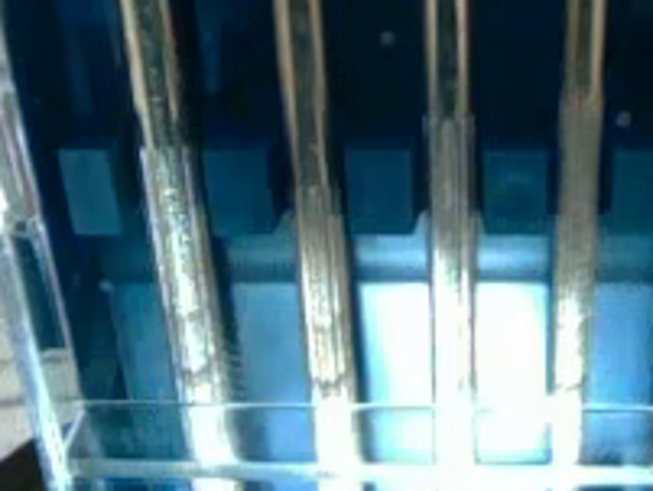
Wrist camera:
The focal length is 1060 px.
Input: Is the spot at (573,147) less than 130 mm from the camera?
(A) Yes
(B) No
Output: (A) Yes
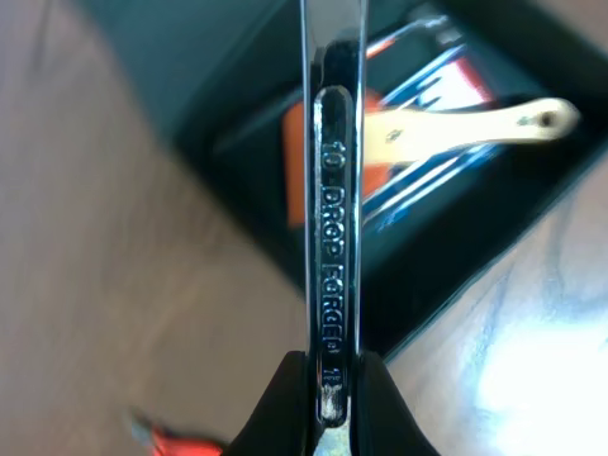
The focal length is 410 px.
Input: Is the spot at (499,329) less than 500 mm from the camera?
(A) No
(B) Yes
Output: (B) Yes
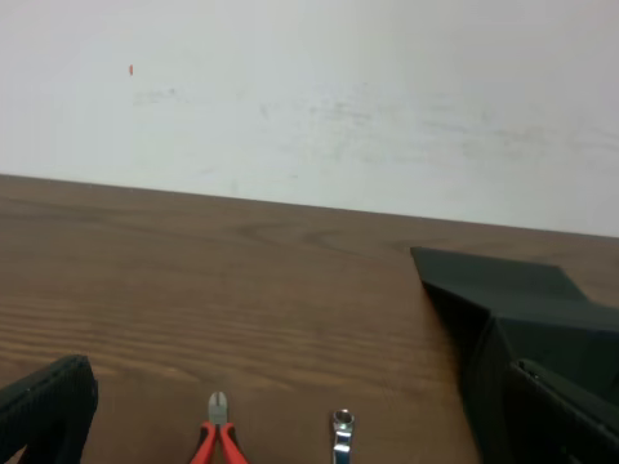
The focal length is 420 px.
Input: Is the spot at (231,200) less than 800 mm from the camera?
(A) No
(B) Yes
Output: (B) Yes
